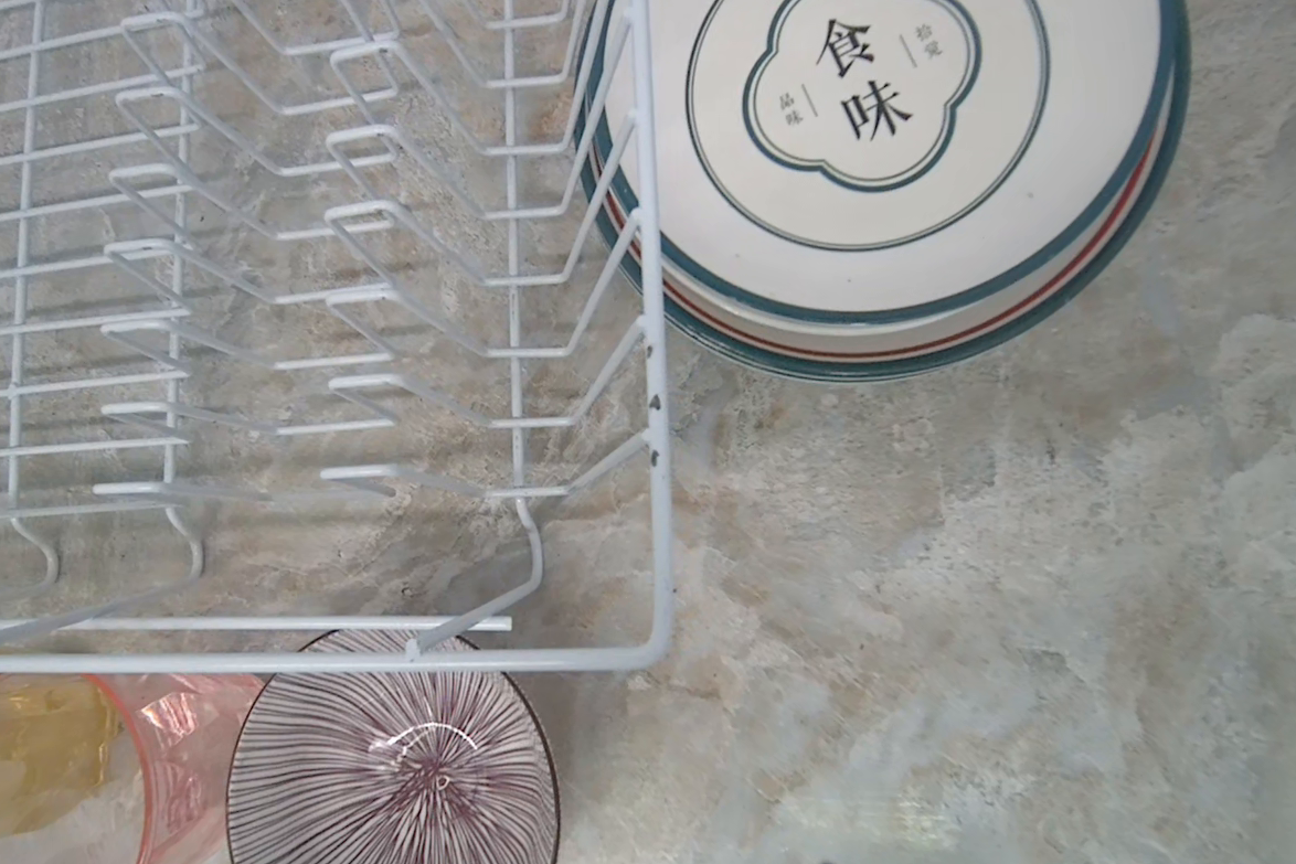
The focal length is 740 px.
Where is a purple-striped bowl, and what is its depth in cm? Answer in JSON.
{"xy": [401, 804], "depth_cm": 28.7}
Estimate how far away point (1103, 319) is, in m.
0.258
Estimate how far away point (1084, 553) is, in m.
0.252
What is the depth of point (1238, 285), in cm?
25.0
